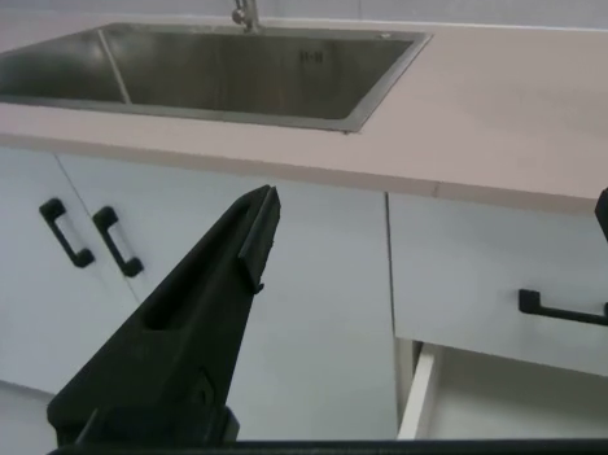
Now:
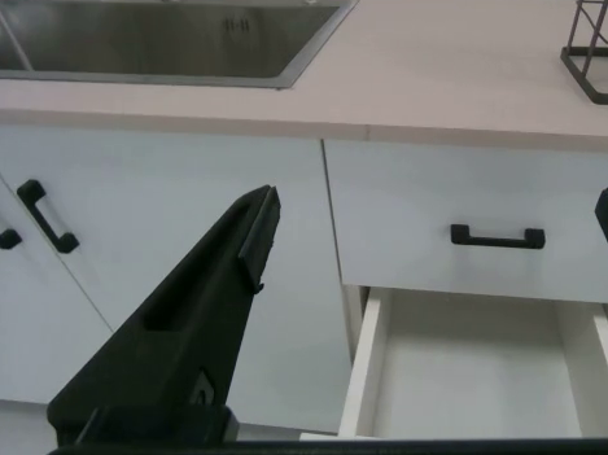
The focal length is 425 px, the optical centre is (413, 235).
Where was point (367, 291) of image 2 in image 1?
[420, 346]
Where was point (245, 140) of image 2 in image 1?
[307, 186]
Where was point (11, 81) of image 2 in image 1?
[100, 113]
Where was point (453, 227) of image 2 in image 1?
[521, 292]
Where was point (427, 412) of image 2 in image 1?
out of view
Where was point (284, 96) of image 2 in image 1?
[350, 141]
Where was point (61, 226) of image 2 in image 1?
[129, 251]
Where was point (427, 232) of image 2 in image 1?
[493, 295]
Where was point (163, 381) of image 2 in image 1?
on the gripper
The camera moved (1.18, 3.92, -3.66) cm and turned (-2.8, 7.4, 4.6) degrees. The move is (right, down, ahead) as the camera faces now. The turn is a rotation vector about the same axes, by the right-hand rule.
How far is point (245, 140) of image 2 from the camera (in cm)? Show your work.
Same point in image 1: (307, 186)
Lens distortion: small
Corrected for the turn = (307, 186) rotated by (2.8, -7.4, -4.6) degrees = (241, 174)
Shift in y = 174 - 140 = 34 px
Pixels from centre = 174 - 235 = -61 px
Depth = (focal length · move down - pixels from centre · move ahead) / shift = (425 · 3.92 - (-61) · (-3.66)) / 34 = (1666 - 223.26) / 34 = 1442.74 / 34 = 42.4 cm
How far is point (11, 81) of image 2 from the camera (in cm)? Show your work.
Same point in image 1: (100, 113)
Lens distortion: too large to triangulate
Depth ≈ 46.3 cm
